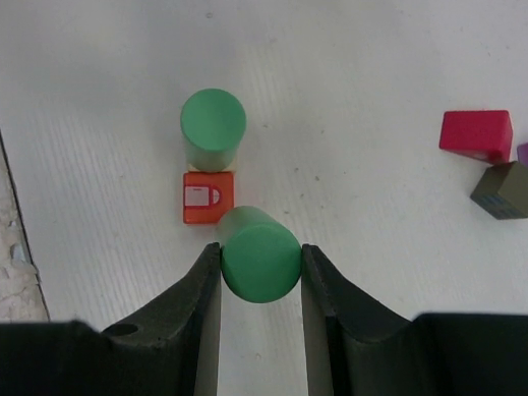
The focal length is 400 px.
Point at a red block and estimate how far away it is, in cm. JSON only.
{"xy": [476, 134], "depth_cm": 27.6}
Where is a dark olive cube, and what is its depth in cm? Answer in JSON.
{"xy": [509, 189], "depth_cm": 26.4}
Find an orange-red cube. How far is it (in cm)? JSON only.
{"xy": [209, 196], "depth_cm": 23.0}
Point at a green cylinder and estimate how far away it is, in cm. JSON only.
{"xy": [259, 252], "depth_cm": 13.9}
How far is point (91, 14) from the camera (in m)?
0.26
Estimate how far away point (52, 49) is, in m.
0.25
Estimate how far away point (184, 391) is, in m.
0.07
